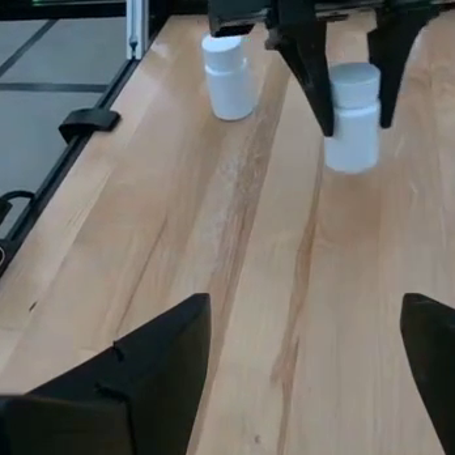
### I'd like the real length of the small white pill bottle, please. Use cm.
7.5 cm

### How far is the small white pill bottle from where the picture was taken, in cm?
28.5 cm

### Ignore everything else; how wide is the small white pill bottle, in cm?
3.0 cm

